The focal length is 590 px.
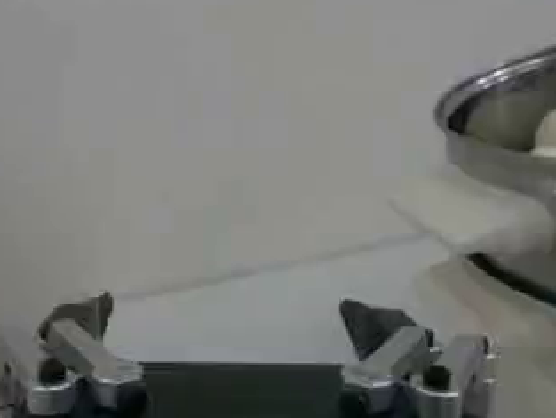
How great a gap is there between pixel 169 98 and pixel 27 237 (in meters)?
0.245

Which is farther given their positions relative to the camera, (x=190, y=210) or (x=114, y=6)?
(x=190, y=210)

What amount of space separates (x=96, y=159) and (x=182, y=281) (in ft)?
0.604

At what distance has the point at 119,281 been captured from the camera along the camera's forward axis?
71.1cm

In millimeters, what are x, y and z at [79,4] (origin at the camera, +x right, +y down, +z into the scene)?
(-207, -212, 574)

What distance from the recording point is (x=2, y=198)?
0.653 metres

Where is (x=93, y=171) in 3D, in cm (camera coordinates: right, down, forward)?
(-21.2, -4.2, 64.9)

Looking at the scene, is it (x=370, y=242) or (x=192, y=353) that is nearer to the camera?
(x=192, y=353)

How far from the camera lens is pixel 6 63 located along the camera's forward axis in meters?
0.591

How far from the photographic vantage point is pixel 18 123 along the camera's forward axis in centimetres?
61.9

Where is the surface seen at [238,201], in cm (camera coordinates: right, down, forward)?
(-4.7, -0.9, 67.7)

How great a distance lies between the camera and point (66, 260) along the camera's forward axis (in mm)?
692

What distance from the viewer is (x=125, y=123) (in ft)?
2.065

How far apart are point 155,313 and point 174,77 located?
274mm

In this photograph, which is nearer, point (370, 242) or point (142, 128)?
point (142, 128)

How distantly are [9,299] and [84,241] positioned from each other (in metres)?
0.132

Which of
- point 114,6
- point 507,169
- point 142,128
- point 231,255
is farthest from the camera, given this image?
point 231,255

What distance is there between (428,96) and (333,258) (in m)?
0.209

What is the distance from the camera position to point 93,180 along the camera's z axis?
0.653 m

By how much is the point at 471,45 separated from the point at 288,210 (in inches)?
10.25

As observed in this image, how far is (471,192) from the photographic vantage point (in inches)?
11.87

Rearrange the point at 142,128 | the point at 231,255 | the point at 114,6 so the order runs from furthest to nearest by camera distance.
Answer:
the point at 231,255
the point at 142,128
the point at 114,6

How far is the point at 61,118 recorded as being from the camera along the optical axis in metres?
0.620
